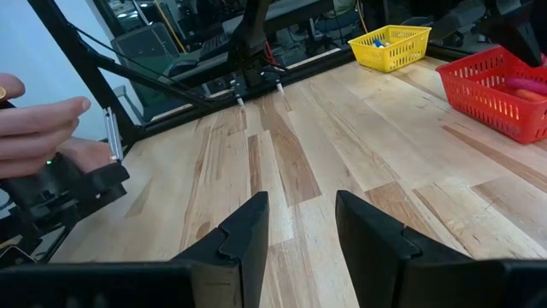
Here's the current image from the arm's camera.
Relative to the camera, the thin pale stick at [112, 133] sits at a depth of 68.0 cm.
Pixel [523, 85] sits 35.7 cm from the camera.
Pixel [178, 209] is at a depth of 40.4 cm.
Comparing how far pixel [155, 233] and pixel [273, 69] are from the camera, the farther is pixel [273, 69].
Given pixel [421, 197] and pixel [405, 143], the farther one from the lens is pixel [405, 143].
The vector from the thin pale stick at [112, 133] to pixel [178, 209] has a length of 40.4 cm.
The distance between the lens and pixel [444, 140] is 33.8 cm.
